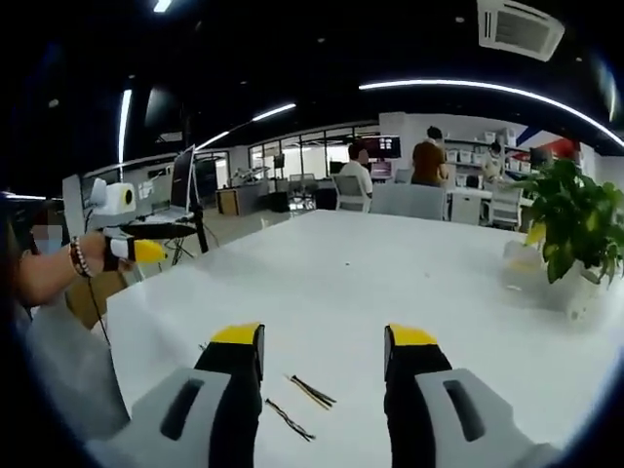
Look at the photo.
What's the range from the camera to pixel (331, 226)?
About 89.6 centimetres.
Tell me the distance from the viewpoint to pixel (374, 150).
That's 302.0 centimetres.
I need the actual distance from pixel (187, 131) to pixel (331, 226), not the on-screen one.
I get 77.1 centimetres.
